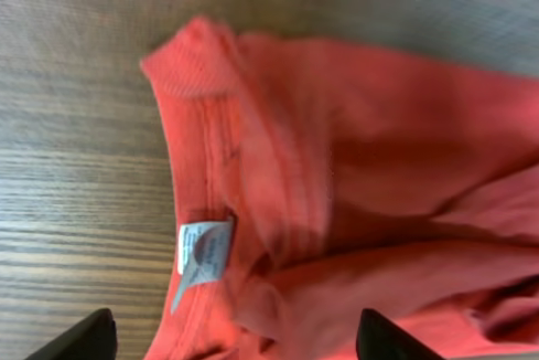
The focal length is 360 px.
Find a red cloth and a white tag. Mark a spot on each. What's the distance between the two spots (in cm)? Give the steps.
Red cloth: pixel (391, 161), depth ≈ 16.1 cm
White tag: pixel (203, 236), depth ≈ 15.8 cm
Offset in the image plane ≈ 9.1 cm
Depth offset = 16.1 − 15.8 = 0.3 cm
Distance = √(offset in the image plane² + depth offset²) = √(9.1² + 0.3²) = 9.1 cm
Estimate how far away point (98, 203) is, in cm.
14.9
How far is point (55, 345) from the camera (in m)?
0.07
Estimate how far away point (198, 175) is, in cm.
15.0
